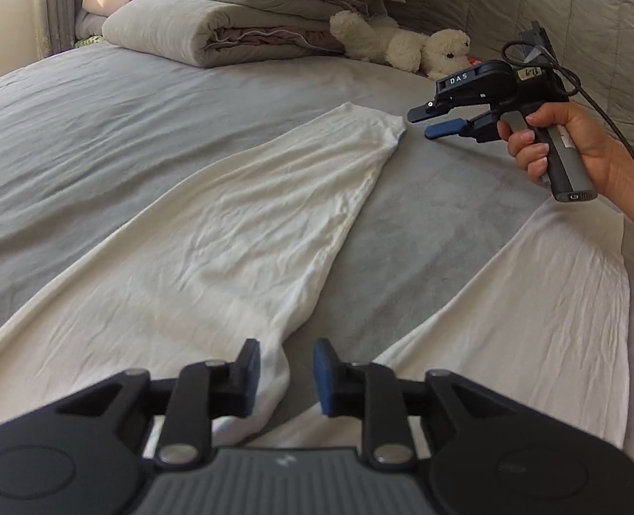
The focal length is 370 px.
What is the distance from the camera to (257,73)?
1.882 ft

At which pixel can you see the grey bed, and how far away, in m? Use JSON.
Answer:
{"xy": [43, 144], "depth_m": 0.339}

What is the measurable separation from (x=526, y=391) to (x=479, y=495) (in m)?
0.153

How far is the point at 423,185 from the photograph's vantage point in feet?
1.082

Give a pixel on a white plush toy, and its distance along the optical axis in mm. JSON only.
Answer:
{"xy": [402, 43], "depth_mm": 645}

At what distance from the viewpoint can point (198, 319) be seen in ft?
0.621

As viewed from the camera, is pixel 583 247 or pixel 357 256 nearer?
pixel 357 256

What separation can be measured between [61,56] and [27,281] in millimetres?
1099

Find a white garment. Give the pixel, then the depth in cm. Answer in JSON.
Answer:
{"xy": [211, 258], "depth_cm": 22.7}

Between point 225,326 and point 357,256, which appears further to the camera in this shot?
point 357,256

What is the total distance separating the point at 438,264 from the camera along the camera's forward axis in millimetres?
247

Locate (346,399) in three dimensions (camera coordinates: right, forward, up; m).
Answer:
(0.008, 0.094, -0.038)

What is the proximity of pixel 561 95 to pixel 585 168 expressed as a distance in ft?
0.248

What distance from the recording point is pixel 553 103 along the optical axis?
27.4 centimetres

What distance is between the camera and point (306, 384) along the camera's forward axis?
16.8cm

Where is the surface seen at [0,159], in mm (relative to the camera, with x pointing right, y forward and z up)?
(-381, 312, 123)

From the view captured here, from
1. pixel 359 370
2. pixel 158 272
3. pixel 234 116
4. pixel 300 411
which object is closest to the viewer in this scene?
pixel 359 370

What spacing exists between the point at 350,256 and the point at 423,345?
0.261 ft

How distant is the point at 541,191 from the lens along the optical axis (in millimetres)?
362

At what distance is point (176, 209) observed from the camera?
0.859ft

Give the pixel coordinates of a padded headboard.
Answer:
(585, 12)
